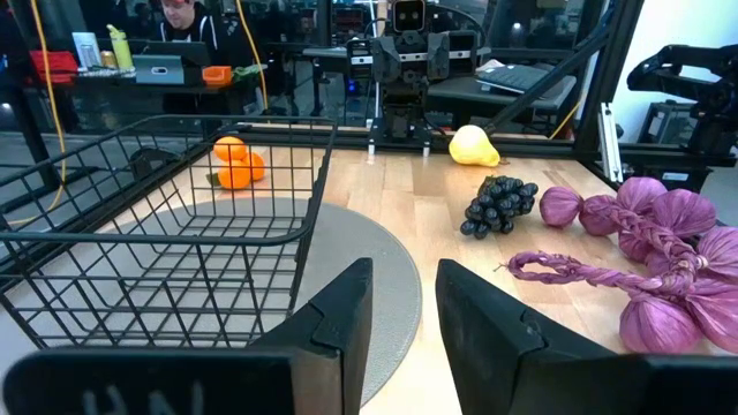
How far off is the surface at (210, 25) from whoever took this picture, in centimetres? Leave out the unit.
251.9
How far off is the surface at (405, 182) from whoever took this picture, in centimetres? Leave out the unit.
64.6
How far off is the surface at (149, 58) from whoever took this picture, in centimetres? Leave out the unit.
218.8
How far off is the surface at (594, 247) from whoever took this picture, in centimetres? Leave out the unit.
47.5
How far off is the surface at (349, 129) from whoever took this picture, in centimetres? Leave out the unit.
84.2
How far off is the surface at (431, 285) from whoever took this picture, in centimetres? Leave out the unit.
40.4
